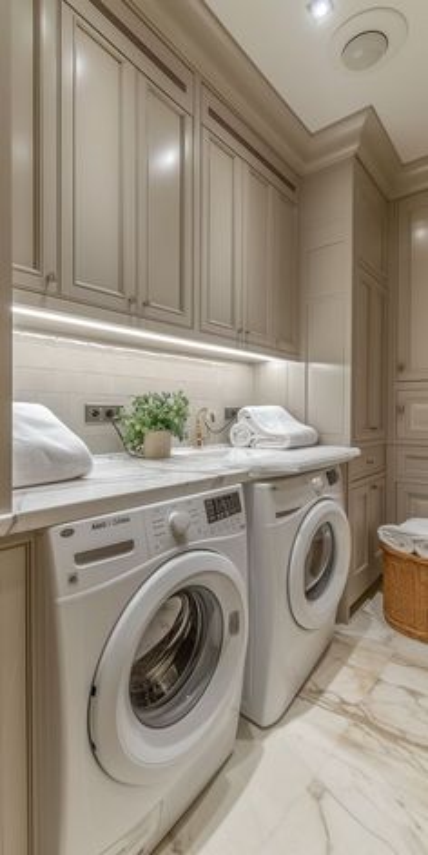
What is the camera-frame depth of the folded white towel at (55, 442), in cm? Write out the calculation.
Edge pixels: (27, 402), (27, 487)
True size across the line of sight: about 21.5 cm
Size in the image = 487 - 402 = 85 px
Focal length: about 410 px
Depth = focal length * true size / size in the image = 410 * 21.5 / 85 = 103.7 cm
